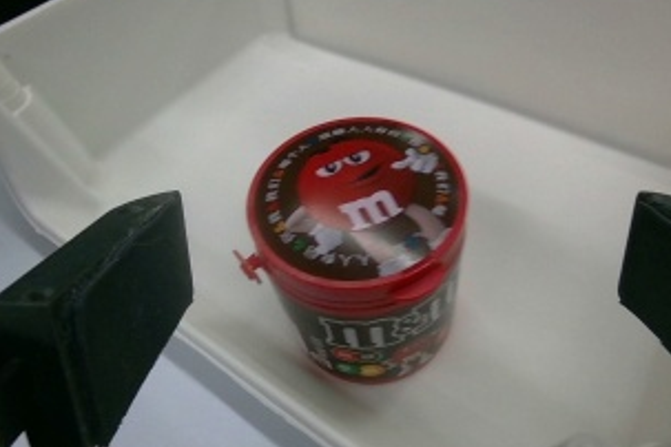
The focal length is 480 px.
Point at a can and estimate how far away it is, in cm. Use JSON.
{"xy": [357, 193], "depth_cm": 13.5}
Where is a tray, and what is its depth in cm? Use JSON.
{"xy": [607, 80], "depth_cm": 22.5}
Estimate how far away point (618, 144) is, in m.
0.238
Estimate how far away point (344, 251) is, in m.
0.124
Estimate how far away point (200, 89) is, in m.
0.294
